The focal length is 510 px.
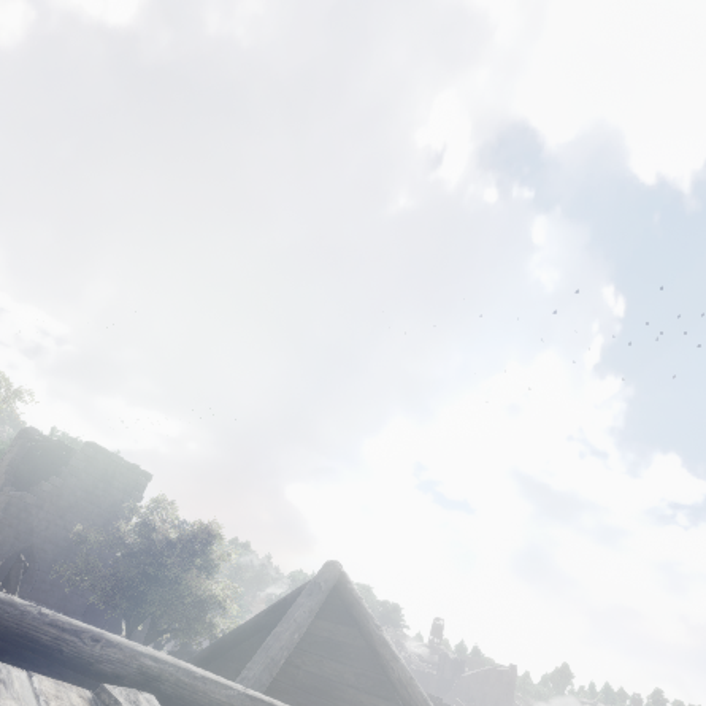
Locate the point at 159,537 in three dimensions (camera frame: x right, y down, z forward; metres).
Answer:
(-7.77, 7.46, 18.82)

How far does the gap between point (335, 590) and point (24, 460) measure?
24851 millimetres

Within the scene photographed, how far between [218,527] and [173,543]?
2.86 metres

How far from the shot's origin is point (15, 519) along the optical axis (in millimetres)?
21499

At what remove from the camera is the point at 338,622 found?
1013 centimetres

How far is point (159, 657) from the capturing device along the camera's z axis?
4.46 meters

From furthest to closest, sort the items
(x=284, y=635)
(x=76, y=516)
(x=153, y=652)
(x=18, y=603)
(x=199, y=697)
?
(x=76, y=516), (x=284, y=635), (x=18, y=603), (x=153, y=652), (x=199, y=697)

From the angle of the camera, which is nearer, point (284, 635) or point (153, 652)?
point (153, 652)

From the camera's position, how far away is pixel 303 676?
9742mm

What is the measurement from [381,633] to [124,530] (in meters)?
16.7

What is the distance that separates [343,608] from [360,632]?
2.91ft

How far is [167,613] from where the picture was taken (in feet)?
61.1

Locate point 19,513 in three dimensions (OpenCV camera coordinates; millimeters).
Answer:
(-15743, 7667, 21712)

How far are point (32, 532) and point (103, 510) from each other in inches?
139

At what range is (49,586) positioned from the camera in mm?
21956

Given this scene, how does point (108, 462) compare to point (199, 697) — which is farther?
point (108, 462)

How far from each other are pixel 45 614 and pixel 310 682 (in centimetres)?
663

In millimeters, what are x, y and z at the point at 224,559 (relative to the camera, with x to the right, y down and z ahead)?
(-5418, 8731, 19825)

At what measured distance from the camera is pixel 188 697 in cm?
417

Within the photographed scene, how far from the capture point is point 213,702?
13.6ft

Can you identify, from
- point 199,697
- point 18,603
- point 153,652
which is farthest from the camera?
point 18,603

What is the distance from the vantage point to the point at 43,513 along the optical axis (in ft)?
73.8

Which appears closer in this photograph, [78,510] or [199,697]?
[199,697]
